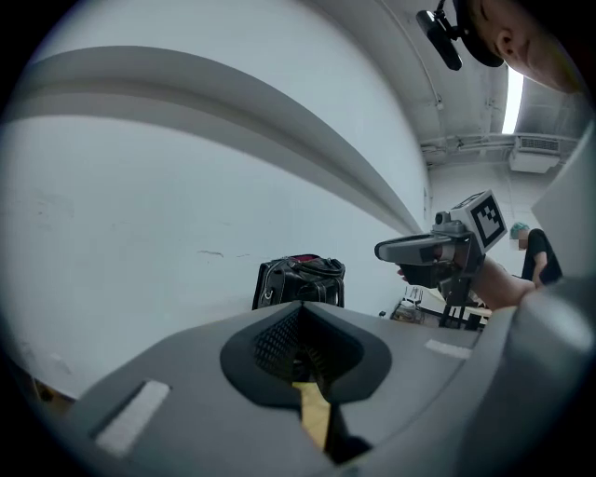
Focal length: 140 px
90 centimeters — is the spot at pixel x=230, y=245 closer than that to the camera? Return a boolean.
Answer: true
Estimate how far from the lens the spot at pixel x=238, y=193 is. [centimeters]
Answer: 40.9 centimeters
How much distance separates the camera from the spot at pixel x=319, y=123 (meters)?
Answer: 0.389 meters
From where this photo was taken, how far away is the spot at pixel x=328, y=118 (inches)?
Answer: 15.3 inches
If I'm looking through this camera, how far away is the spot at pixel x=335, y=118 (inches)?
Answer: 16.1 inches
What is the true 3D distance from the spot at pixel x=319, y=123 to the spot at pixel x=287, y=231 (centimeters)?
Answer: 39.9 centimeters
